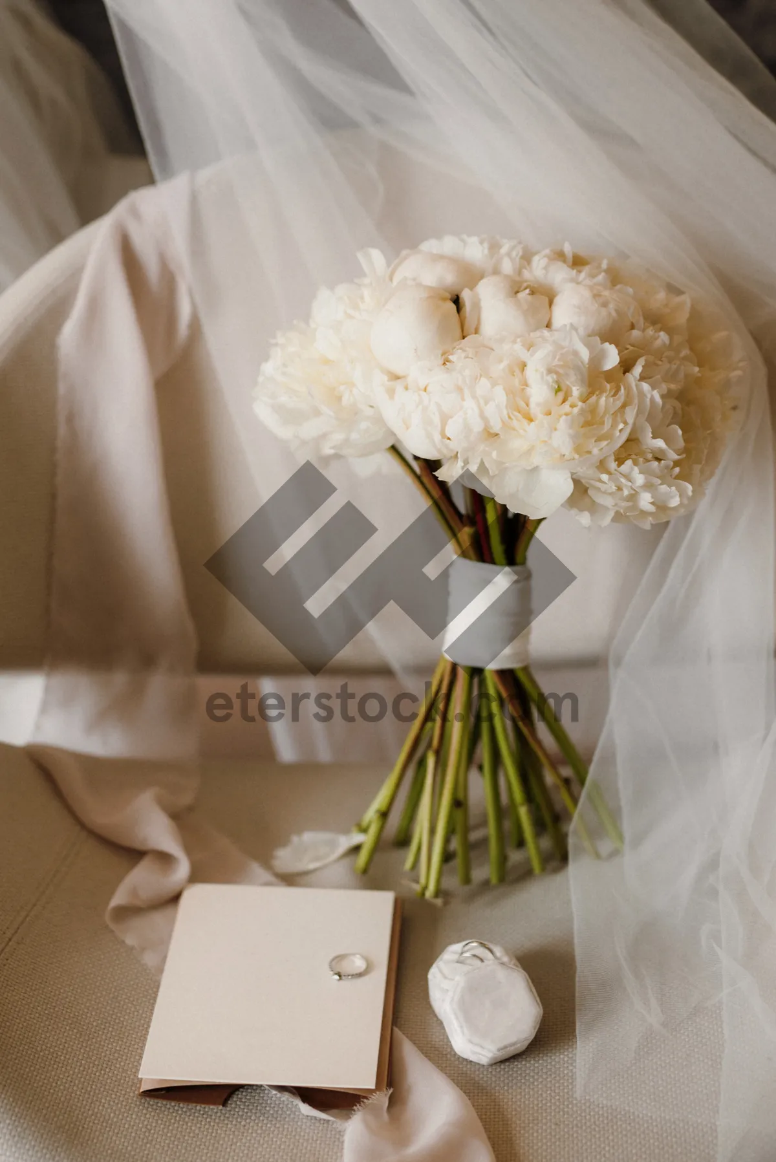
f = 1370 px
What is the true 3D distance from the white peony bouquet located at (530,450) to the white satin ribbon wrap located at (488,615)? Use cm.
It comes to 14.5 cm.
How far is the point at (340,528) beyond the point at (52,988) as seen from the camera? Use cm.
My estimate is 19.5 cm.
Give me the range from the camera to the white peony bouquet. Use cm.
Maybe 68.9 cm.
